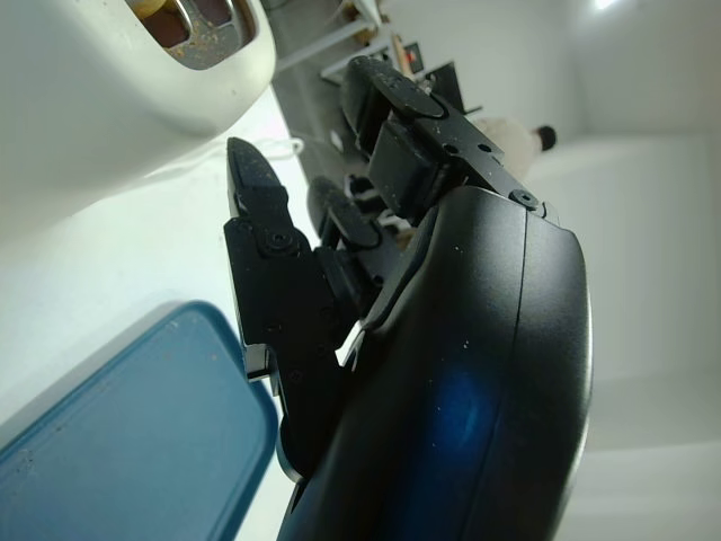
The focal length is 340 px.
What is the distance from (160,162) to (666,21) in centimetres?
366.8

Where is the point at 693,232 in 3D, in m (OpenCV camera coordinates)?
(2.773, -0.257, 2.651)

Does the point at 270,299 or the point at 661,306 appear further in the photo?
the point at 661,306

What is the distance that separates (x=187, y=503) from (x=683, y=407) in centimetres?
410.0

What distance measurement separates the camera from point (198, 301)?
26.9 cm

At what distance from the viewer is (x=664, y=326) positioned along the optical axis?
2.905m

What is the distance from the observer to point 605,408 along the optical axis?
3130mm

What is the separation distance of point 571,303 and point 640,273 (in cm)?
367.8

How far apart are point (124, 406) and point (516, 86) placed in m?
3.694

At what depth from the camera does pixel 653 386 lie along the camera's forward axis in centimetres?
304.2

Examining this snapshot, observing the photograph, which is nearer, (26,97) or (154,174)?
(26,97)

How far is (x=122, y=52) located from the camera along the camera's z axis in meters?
0.076

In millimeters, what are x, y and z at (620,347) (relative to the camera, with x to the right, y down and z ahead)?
(2456, 750, 3028)

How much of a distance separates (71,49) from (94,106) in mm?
14

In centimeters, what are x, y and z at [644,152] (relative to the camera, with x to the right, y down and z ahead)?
(235.9, -89.0, 264.7)

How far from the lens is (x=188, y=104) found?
0.300 ft

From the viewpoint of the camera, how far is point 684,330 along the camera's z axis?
9.470 feet

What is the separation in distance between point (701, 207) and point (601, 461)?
2239mm

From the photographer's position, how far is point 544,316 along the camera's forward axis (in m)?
0.063

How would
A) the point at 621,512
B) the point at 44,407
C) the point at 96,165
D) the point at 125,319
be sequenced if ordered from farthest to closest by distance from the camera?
the point at 621,512
the point at 125,319
the point at 44,407
the point at 96,165

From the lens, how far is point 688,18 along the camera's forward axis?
7.283ft

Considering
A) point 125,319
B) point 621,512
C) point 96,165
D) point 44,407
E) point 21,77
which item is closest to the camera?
point 21,77
